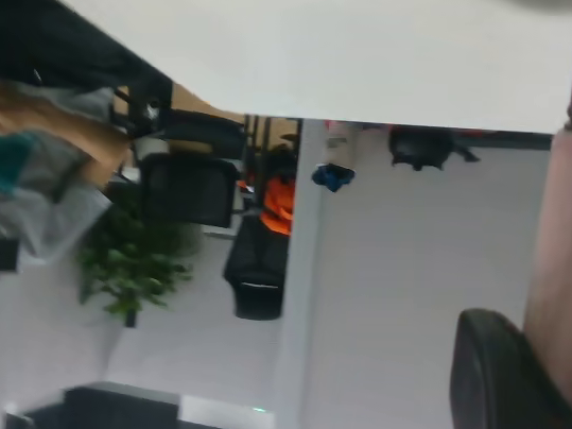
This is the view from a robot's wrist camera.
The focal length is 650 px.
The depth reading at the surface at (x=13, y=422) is 4.55 m.
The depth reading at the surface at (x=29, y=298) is 4.54 m.
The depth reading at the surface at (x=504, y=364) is 0.10 m.
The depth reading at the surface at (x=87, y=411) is 4.99 m.
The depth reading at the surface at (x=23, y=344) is 4.53 m.
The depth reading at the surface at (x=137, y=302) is 5.18 m.
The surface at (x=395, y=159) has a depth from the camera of 1.49 m.
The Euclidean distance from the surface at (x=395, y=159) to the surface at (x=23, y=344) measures 3.81 m.
